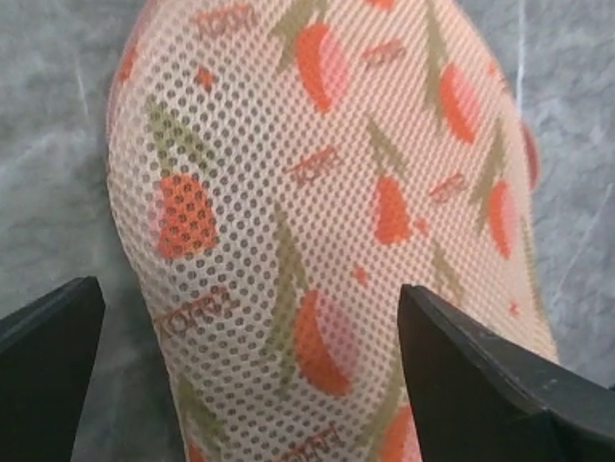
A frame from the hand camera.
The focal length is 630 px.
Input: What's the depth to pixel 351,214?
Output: Estimated at 0.192 metres.
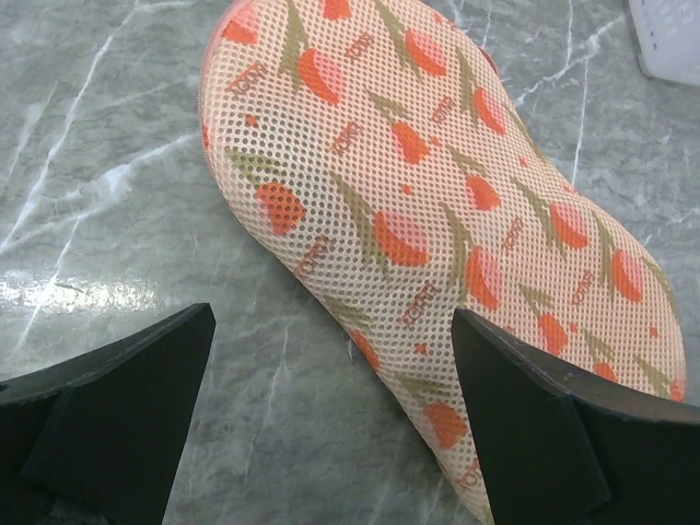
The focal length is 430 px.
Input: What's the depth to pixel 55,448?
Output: Estimated at 0.071 metres.
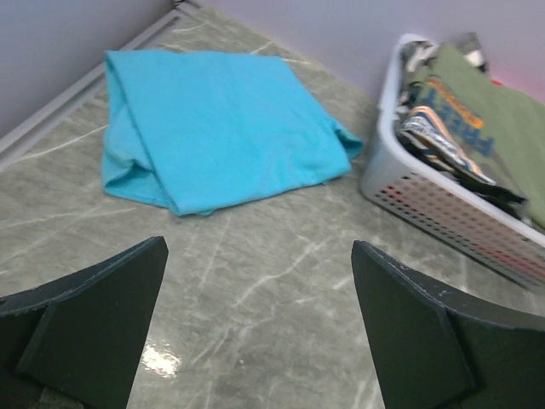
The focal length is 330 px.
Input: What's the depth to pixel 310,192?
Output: Estimated at 0.381 metres.
